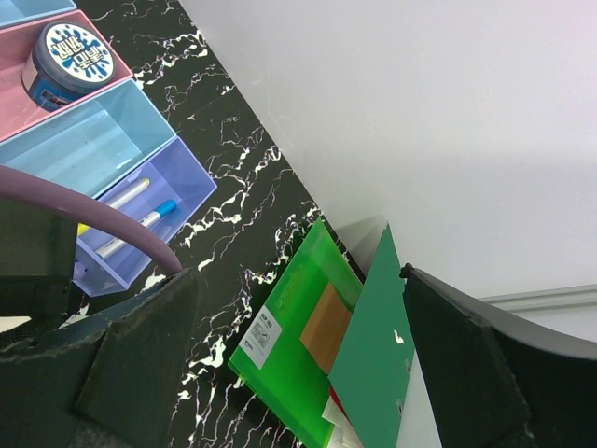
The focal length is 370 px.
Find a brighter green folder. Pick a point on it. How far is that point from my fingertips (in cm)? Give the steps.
Where the fingertips would meet: pixel (297, 275), depth ≈ 14.9 cm
Brighter green folder: pixel (276, 366), depth ≈ 52.2 cm
Ahead = object depth - fingertip depth = 52.2 - 14.9 = 37.3 cm
Right of the fingertips ≈ -3.5 cm
Down from the fingertips ≈ 17.9 cm
Distance = sqrt(ahead^2 + right^2 + down^2) = sqrt(37.3^2 + (-3.5)^2 + 17.9^2) = 41.5 cm
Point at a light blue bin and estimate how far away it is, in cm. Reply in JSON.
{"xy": [88, 147], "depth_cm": 40.0}
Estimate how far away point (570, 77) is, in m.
0.431
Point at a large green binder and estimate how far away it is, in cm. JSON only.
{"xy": [369, 373], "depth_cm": 52.3}
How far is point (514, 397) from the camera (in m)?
0.071
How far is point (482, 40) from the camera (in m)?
0.442
